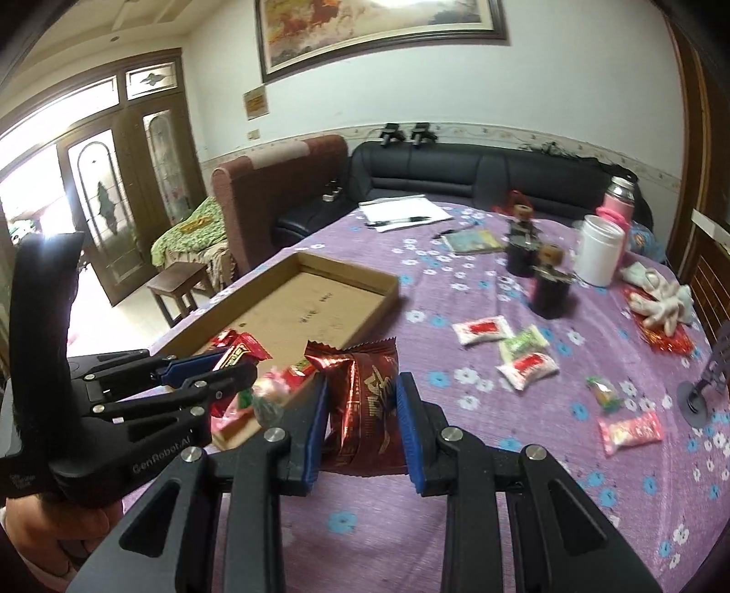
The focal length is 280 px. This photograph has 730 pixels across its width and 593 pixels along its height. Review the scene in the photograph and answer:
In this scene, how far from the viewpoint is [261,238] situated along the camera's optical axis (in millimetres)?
1427

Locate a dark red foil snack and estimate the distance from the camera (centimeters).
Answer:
(365, 406), 10.5 centimeters

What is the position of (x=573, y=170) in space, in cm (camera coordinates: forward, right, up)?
(100.7, 107.5, 69.9)

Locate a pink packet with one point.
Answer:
(632, 431)

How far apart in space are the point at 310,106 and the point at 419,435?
230.2 cm

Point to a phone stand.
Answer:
(693, 405)

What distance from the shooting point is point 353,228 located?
621 mm

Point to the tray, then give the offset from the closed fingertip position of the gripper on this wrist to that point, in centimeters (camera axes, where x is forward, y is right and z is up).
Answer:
[347, 278], offset (30.0, -2.6, 7.9)

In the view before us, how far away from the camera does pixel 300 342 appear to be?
0.340 m

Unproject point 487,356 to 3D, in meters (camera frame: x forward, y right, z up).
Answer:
(0.294, 0.141, -0.057)

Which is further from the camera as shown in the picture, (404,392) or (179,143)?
(179,143)

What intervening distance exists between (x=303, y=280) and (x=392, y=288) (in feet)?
0.563

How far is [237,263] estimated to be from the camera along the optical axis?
148.7cm

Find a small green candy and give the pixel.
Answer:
[605, 392]

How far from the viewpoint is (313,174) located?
61.55 inches

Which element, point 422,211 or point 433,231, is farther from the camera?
point 422,211

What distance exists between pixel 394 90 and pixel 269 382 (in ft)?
6.107

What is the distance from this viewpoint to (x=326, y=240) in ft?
1.894

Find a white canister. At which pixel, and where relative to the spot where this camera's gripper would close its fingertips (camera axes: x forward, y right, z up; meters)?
[598, 253], offset (0.209, 0.390, 0.125)

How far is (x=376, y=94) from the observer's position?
1.457m

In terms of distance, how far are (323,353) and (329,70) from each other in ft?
7.181

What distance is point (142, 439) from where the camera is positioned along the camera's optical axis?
0.256 feet

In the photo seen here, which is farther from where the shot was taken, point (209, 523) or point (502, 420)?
point (502, 420)
